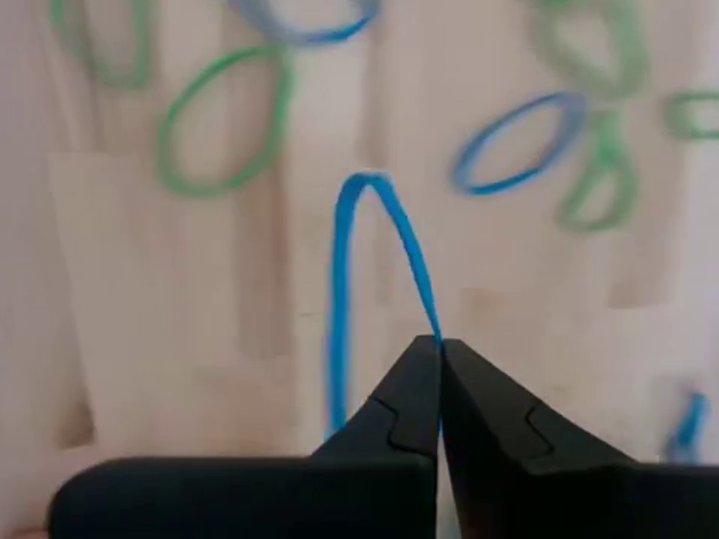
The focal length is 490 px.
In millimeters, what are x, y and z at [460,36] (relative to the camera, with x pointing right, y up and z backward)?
(48, 111, -227)

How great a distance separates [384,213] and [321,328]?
65 millimetres

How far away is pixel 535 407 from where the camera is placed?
71 mm

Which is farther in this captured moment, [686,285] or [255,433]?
[686,285]

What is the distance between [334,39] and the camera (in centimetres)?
21.5

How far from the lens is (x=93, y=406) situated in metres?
0.228

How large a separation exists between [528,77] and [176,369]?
0.223 meters

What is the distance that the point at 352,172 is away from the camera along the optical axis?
0.756 ft

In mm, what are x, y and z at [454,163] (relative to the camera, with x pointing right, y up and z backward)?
(48, 53, -241)

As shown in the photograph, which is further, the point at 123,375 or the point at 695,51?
the point at 695,51

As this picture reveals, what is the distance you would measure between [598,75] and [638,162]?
0.187 feet

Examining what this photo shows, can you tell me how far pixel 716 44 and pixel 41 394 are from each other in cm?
39.2

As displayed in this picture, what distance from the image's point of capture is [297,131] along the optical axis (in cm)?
22.1

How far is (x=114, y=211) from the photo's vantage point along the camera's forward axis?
0.211m

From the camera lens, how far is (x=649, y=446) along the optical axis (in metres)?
0.323

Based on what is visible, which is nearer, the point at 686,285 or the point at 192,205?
the point at 192,205

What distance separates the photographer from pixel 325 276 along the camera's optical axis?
0.239 m
